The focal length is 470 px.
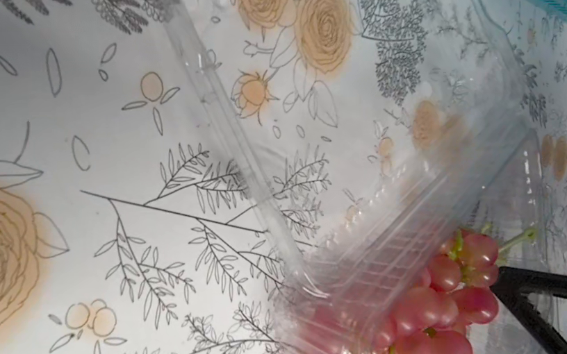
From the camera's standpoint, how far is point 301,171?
22.1 centimetres

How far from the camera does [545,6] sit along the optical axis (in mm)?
396

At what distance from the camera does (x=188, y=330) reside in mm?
179

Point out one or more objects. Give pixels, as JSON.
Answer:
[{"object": "container", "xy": [370, 280]}]

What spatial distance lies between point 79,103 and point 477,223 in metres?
0.305

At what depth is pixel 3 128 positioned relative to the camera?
4.77 inches

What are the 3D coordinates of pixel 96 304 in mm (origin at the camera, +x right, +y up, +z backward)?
(-63, -40, -148)

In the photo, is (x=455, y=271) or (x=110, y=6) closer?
(x=110, y=6)

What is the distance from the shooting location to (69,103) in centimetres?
13.5

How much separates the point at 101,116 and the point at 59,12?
1.27 inches

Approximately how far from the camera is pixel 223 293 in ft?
0.629

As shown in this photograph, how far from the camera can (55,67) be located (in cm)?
13.1

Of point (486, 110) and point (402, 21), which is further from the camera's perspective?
point (486, 110)

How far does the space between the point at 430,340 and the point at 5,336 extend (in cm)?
21.3

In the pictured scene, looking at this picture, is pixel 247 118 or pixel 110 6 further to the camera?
pixel 247 118

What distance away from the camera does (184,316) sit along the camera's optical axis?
0.177 m

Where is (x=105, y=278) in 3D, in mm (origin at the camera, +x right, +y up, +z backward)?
(-60, -32, -150)

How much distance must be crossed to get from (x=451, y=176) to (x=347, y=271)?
0.376 feet
